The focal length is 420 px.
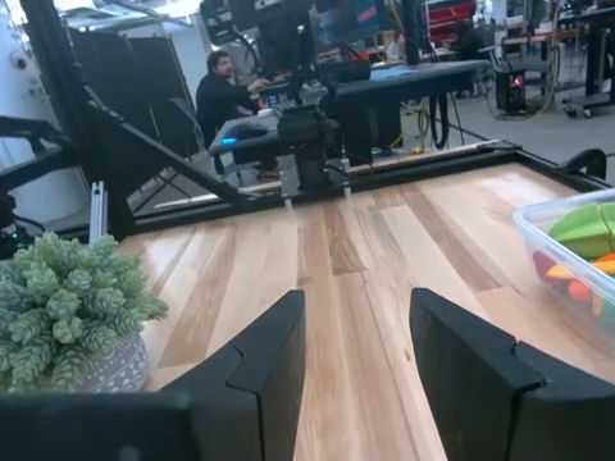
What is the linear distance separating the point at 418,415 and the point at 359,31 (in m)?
1.02

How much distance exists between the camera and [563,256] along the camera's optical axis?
0.31 m

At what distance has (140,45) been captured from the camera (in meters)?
4.38

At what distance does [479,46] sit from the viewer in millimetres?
4979

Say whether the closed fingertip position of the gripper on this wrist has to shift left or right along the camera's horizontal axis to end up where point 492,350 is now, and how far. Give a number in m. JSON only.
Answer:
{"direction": "right", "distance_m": 0.018}

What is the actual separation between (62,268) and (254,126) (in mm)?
897

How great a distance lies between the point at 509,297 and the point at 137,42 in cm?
485.6

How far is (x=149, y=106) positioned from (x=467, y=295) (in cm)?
456.7

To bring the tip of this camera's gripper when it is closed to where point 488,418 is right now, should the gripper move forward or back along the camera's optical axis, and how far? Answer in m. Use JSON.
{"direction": "back", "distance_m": 0.043}

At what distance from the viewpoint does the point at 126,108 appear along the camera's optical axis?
411.3 cm

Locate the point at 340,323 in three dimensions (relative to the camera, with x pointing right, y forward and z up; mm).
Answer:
(32, 401, -90)

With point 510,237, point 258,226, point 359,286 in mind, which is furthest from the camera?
point 258,226

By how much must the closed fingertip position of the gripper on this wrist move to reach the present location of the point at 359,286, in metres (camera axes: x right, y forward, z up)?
(0.043, 0.347, -0.042)

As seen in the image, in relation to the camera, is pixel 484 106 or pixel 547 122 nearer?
pixel 547 122

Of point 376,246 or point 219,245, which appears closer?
point 376,246

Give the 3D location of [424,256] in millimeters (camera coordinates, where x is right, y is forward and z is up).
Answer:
(139, 488, -31)

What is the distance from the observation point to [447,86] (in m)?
1.14

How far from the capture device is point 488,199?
60.8 cm

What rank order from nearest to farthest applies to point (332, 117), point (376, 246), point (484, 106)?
point (376, 246)
point (332, 117)
point (484, 106)

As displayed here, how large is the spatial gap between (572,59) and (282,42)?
5.55 m

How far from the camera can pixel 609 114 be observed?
411.4cm

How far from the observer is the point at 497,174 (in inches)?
27.25

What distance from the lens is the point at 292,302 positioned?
0.10m

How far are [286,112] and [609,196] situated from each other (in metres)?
0.49

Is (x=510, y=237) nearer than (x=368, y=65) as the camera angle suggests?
Yes

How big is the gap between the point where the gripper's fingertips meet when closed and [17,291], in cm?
28.8

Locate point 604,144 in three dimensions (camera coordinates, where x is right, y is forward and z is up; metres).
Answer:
(2.449, 3.343, 0.714)
